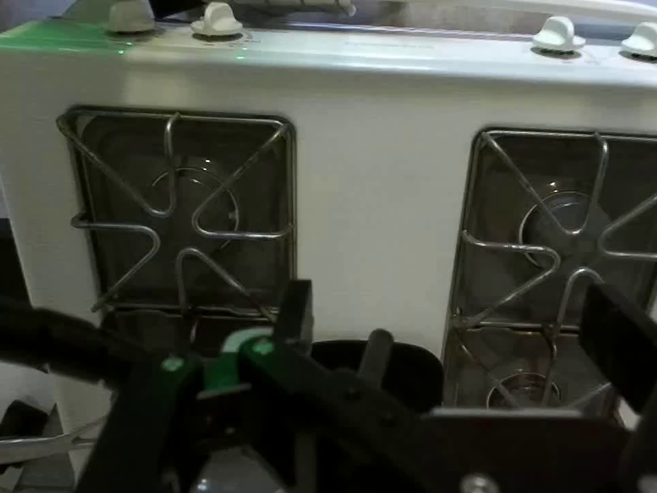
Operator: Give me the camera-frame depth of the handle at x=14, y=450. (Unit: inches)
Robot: Approximately 21.4 in.
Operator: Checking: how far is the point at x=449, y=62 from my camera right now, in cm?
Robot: Approximately 43.5 cm.
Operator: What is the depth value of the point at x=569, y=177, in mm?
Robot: Approximately 467 mm.
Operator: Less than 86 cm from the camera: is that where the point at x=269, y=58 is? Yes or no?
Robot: Yes.
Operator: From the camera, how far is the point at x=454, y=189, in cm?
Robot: Approximately 48.0 cm.
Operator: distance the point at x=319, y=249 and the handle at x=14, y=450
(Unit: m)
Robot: Approximately 0.385 m.
